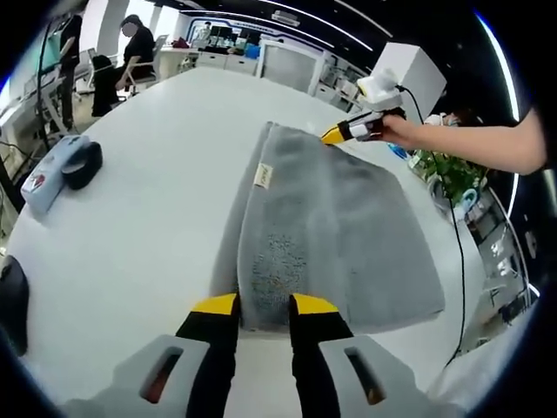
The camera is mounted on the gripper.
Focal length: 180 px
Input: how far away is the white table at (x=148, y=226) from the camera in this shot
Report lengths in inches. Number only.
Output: 5.1
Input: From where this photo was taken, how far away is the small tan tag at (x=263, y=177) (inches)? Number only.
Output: 8.4
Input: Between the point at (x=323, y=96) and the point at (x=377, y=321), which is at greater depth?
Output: point at (x=323, y=96)
